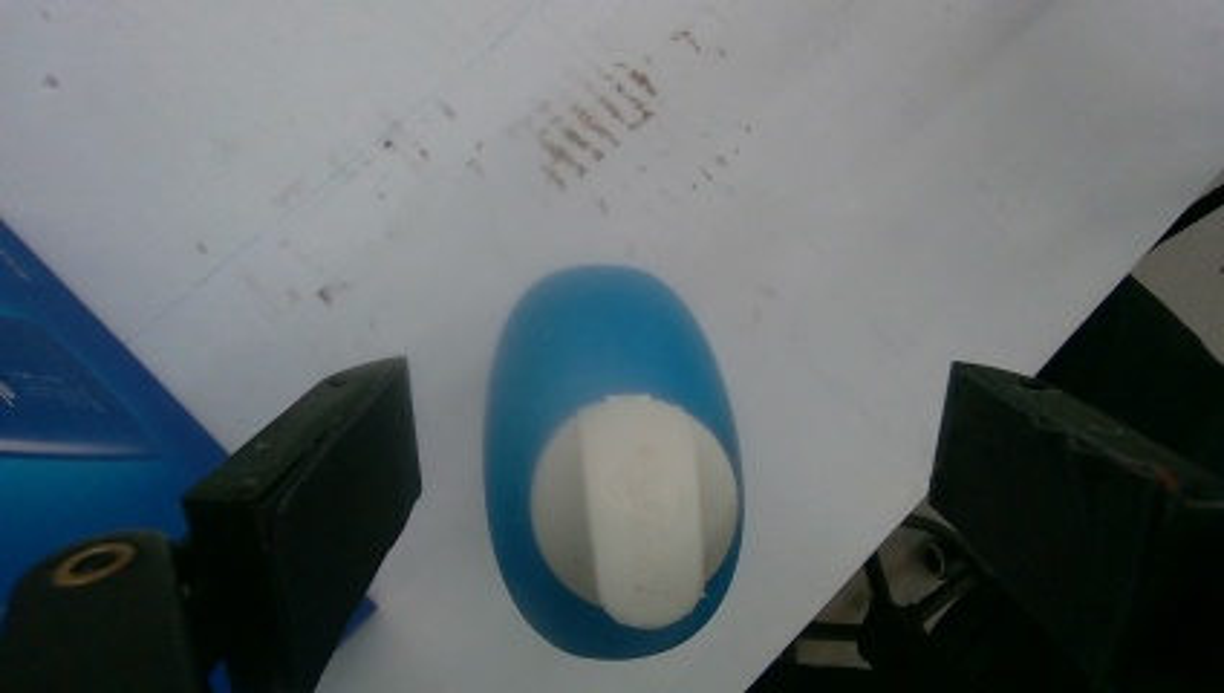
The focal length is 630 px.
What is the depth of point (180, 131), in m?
0.28
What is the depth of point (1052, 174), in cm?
32.5
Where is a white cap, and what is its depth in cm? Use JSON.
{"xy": [636, 498], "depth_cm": 8.9}
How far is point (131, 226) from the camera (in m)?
0.27
